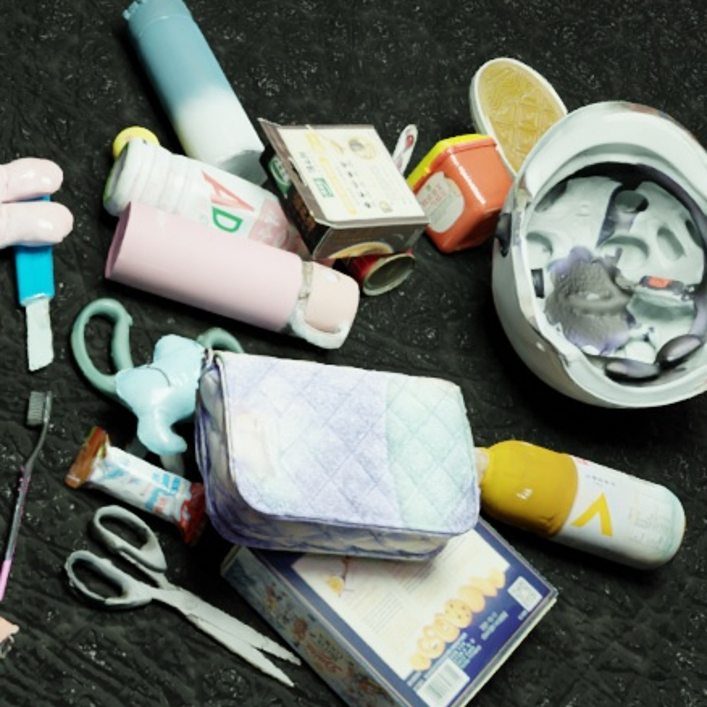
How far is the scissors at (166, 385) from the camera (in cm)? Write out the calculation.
Edge pixels: (90, 302), (181, 473)
Physical size across the view ≈ 14.6 cm
Apparent size = √((181 − 90)² + (473 − 302)²) = 194 px
Focal length ≈ 1480 px
Depth = focal length × physical size ÷ apparent size = 1480 × 14.6 ÷ 194 = 111.4 cm
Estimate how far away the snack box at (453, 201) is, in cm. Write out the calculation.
Edge pixels: (443, 139), (479, 245)
Physical size across the view ≈ 10.2 cm
Apparent size = √((479 − 443)² + (245 − 139)²) = 112 px
Depth = focal length × physical size ÷ apparent size = 1480 × 10.2 ÷ 112 = 134.8 cm
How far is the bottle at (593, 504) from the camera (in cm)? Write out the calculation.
Edge pixels: (477, 469), (682, 539)
Physical size across the view ≈ 16.8 cm
Apparent size = √((682 − 477)² + (539 − 469)²) = 217 px
Depth = focal length × physical size ÷ apparent size = 1480 × 16.8 ÷ 217 = 114.6 cm
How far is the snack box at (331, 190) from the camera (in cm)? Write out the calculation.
Edge pixels: (258, 122), (421, 235)
Physical size across the view ≈ 16.4 cm
Apparent size = √((421 − 258)² + (235 − 122)²) = 198 px
Depth = focal length × physical size ÷ apparent size = 1480 × 16.4 ÷ 198 = 122.6 cm
